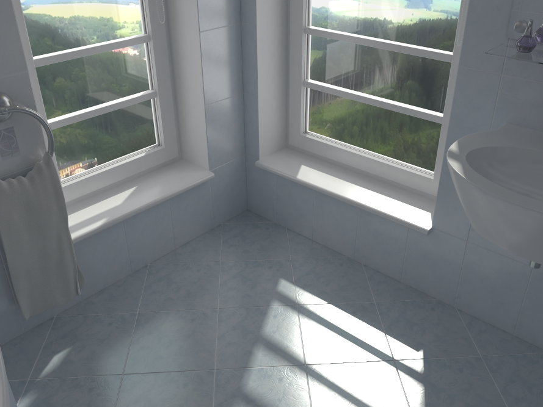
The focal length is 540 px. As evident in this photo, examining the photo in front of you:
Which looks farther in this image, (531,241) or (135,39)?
(135,39)

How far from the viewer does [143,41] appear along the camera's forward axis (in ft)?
7.73

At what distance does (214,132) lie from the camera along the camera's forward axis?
259cm

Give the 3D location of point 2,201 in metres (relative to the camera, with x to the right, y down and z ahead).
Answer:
(-0.91, -0.01, 1.85)

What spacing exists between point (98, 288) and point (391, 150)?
144 cm

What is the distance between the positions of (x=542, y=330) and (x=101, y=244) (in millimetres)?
1796

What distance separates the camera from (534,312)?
2030mm

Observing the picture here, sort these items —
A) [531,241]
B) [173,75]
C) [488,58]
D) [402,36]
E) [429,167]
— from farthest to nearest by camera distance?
[173,75] > [429,167] > [402,36] > [488,58] > [531,241]

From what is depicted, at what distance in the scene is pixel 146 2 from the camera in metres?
2.30

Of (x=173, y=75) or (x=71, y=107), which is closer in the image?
(x=71, y=107)

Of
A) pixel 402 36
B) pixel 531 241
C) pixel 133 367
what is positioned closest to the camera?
pixel 531 241

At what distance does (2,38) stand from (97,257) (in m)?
0.96

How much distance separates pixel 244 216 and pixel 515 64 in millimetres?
1601

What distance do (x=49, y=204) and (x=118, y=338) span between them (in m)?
0.59

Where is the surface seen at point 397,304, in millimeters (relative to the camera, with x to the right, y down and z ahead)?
(534, 430, 2295)

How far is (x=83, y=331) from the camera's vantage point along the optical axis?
218cm

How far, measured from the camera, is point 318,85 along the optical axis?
2.58 meters

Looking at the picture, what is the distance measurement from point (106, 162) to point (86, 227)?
36 cm

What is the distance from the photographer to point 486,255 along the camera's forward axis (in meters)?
2.08

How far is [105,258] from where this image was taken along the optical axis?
2.36 m

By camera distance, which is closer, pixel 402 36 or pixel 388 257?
pixel 402 36

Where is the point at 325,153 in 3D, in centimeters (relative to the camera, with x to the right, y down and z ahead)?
(27, -25, 270)

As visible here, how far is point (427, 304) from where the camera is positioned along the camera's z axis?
229 centimetres
